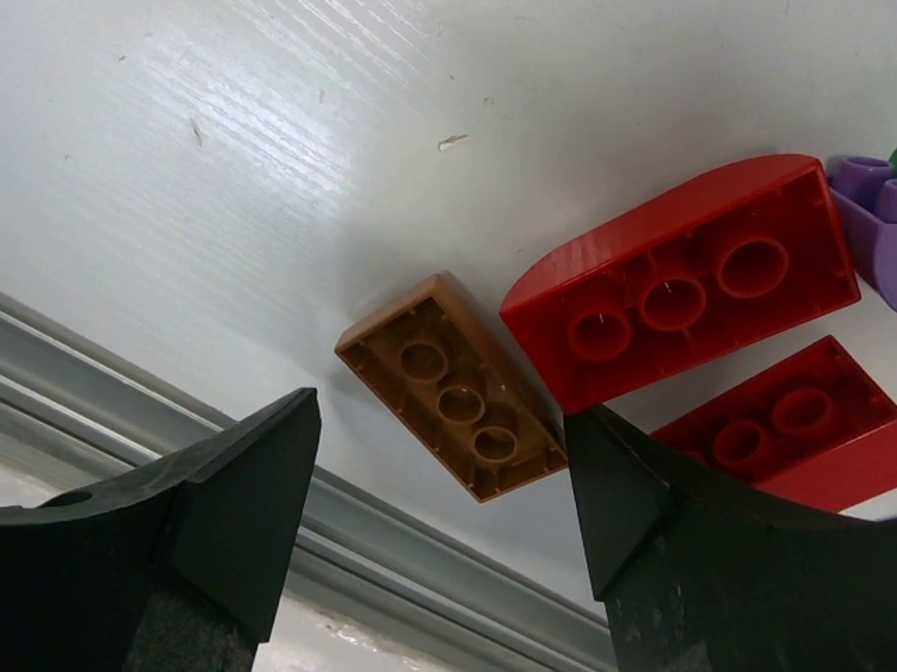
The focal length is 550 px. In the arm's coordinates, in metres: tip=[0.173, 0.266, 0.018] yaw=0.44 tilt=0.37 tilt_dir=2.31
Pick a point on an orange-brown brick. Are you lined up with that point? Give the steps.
Orange-brown brick: pixel (452, 385)
Going straight down, the gripper lands at: (439, 402)
Error right in the picture ≈ 0.004 m
Error up in the picture ≈ 0.010 m
Picture right, in the arm's axes = (cos(yaw), sin(yaw)) = (cos(0.44), sin(0.44)) = (0.905, 0.426)
Picture up, in the arm's axes = (-sin(yaw), cos(yaw)) = (-0.426, 0.905)
Move = error right * picture right + error up * picture up = 0.004 * (0.905, 0.426) + 0.010 * (-0.426, 0.905) = (-0.001, 0.011) m
New position = tip + move = (0.173, 0.266) + (-0.001, 0.011) = (0.172, 0.277) m
Length of the move = sqrt((-0.001)^2 + 0.011^2) = 0.011 m
Lined up (within 0.02 m)? 0.011 < 0.02, so yes
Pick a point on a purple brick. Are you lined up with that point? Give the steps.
Purple brick: pixel (869, 205)
Going straight down, the gripper lands at: (439, 402)
Error right in the picture ≈ 0.083 m
Error up in the picture ≈ 0.061 m
Picture right, in the arm's axes = (cos(yaw), sin(yaw)) = (cos(0.44), sin(0.44)) = (0.905, 0.426)
Picture up, in the arm's axes = (-sin(yaw), cos(yaw)) = (-0.426, 0.905)
Move = error right * picture right + error up * picture up = 0.083 * (0.905, 0.426) + 0.061 * (-0.426, 0.905) = (0.049, 0.091) m
New position = tip + move = (0.173, 0.266) + (0.049, 0.091) = (0.222, 0.357) m
Length of the move = sqrt(0.049^2 + 0.091^2) = 0.103 m
Lined up (within 0.02 m)? 0.103 >= 0.02, so no
